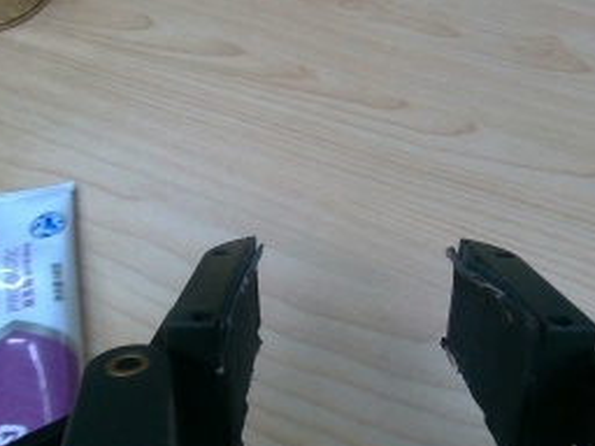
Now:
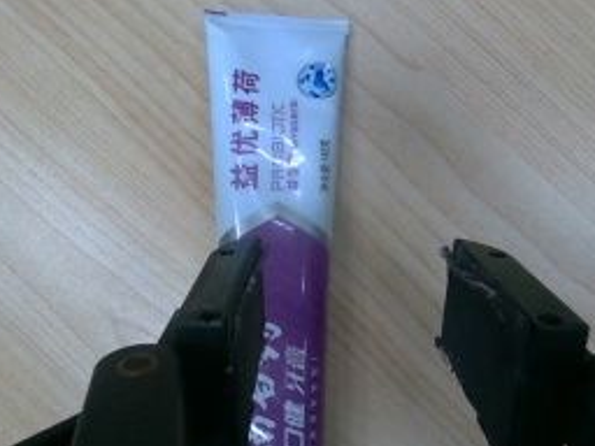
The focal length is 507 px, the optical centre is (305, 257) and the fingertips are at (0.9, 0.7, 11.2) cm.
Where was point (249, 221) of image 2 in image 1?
out of view
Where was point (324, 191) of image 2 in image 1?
[59, 301]
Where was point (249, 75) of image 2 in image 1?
out of view
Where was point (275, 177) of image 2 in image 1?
[11, 301]
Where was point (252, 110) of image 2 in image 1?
out of view
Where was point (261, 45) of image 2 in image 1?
out of view
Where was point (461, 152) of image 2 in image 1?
[188, 245]
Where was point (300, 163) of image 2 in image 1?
[34, 285]
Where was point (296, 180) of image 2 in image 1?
[31, 298]
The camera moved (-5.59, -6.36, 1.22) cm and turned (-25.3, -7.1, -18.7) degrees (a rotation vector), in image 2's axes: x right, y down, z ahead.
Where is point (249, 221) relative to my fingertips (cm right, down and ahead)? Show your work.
Match in image 1: out of view, so can't triangulate
Depth ≈ 14.7 cm
Right of the camera = (x − centre x) × depth ÷ focal length = (249 − 305) × 14.7 ÷ 507 = -1.6 cm
Down from the camera = (y − centre y) × depth ÷ focal length = (221 − 257) × 14.7 ÷ 507 = -1.0 cm
From the fingertips = (right, down, depth) − fingertips = (-1.6, -1.0, 14.7) − (0.9, 0.7, 11.2) = (-2.5, -1.7, 3.5) cm
Would closing now pinch that exact spot? no
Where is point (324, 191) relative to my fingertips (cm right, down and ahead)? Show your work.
Match in image 1: (59, 301)
Lens distortion: small
Without the rotation = (59, 301) rotated by (25.3, 7.1, 18.7) degrees = (150, -1)
Parallax in y = -1 − 191 = -192 px
Pixels from centre = -1 − 257 = -258 px
Depth = (focal length × move down − pixels from centre × move ahead) ÷ parallax = (507 × (-6.36) − (-258) × 1.22) ÷ (-192) = (-3224.52 − (-314.76)) ÷ (-192) = -2909.76 ÷ (-192) = 15.2 cm
Right of the camera = (x − centre x) × depth ÷ focal length = (324 − 305) × 15.2 ÷ 507 = 0.6 cm
Down from the camera = (y − centre y) × depth ÷ focal length = (191 − 257) × 15.2 ÷ 507 = -2.0 cm
From the fingertips = (right, down, depth) − fingertips = (0.6, -2.0, 15.2) − (0.9, 0.7, 11.2) = (-0.3, -2.7, 4.0) cm
Would closing now pinch that exact spot? no
